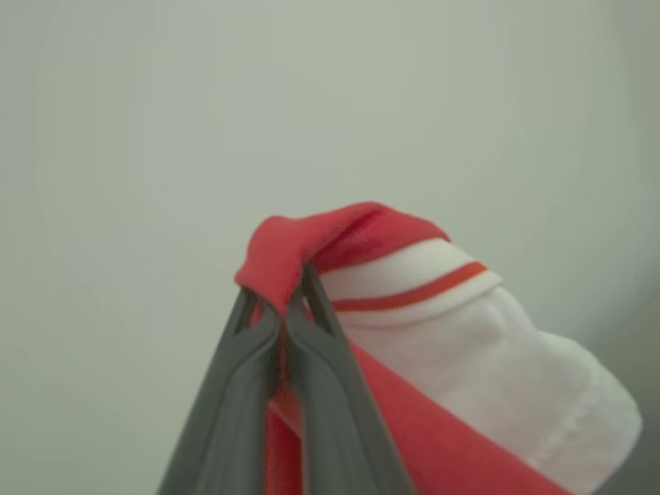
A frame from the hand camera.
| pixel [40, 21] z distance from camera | 499 millimeters |
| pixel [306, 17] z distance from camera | 651 millimeters |
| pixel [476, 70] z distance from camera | 794 millimeters |
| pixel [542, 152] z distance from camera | 868 millimeters |
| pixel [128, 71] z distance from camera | 546 millimeters |
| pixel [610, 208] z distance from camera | 956 millimeters |
